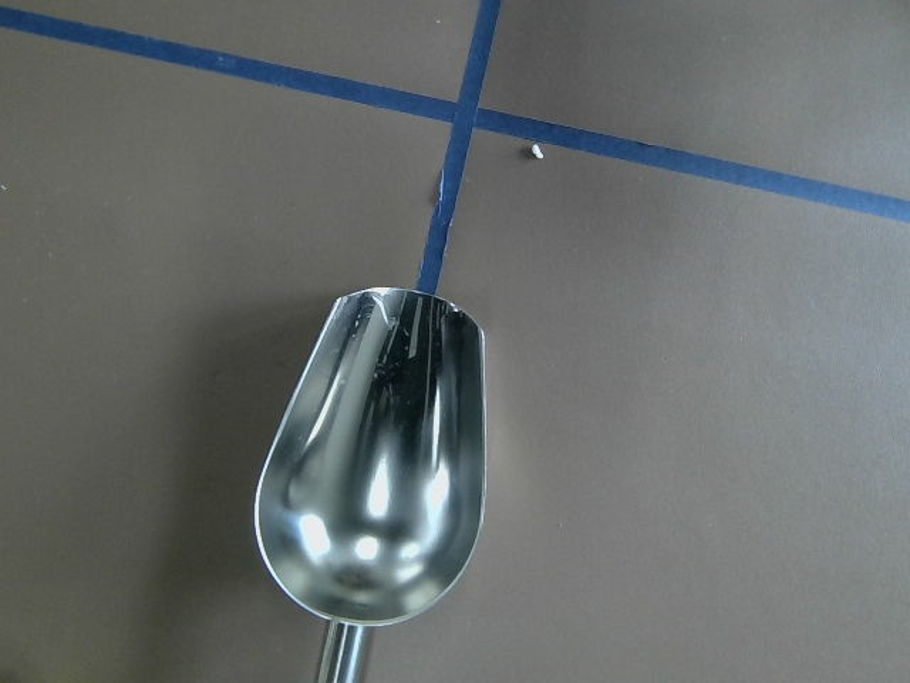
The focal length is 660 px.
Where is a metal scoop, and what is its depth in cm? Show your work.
Location: (374, 480)
Opposite edges: (369, 290), (369, 625)
Span in the image = 625 - 290 = 335 px
Physical span ~ 14.8 cm
Depth = focal length * physical span / span in the image = 660 * 14.8 / 335 = 29.2 cm
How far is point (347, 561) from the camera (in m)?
0.30
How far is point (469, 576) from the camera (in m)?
0.33
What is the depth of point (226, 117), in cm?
32.4
